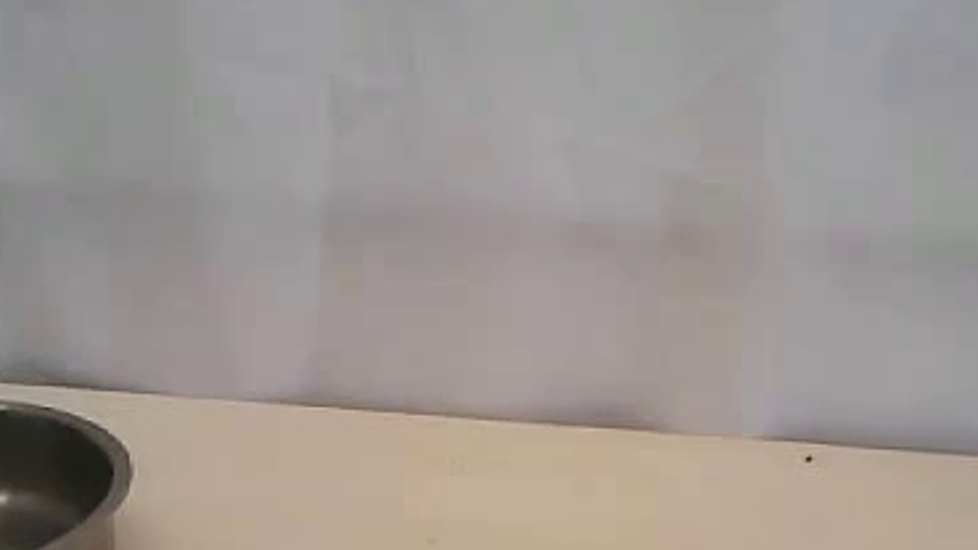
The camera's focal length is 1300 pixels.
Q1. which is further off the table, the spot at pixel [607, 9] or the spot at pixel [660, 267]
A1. The spot at pixel [607, 9]

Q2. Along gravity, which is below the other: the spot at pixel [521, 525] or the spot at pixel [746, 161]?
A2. The spot at pixel [521, 525]

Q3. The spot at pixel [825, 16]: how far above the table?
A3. About 226 mm

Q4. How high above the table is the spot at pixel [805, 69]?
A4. About 201 mm

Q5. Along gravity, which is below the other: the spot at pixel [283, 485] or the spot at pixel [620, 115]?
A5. The spot at pixel [283, 485]

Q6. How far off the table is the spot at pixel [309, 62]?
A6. About 189 mm

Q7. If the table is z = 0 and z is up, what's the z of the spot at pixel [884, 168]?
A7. About 154 mm

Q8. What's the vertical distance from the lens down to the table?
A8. About 294 mm

